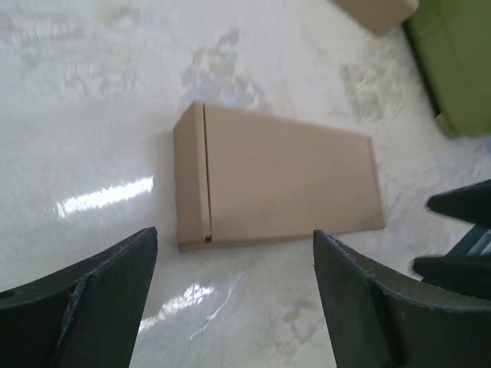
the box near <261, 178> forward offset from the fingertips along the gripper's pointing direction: 64mm
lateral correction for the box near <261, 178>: Right
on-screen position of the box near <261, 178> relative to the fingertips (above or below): Above
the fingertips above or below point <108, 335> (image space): Above
